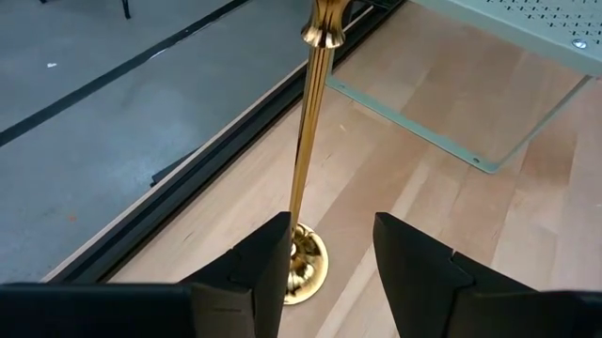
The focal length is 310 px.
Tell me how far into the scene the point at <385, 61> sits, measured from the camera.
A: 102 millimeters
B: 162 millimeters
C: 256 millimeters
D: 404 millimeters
D
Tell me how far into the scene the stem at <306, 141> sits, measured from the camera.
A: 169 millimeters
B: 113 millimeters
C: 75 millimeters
B
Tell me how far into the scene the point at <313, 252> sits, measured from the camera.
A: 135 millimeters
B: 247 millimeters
B
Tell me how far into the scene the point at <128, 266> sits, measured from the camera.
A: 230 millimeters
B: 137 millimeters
A
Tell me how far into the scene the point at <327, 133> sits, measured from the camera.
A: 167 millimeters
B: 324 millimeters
B
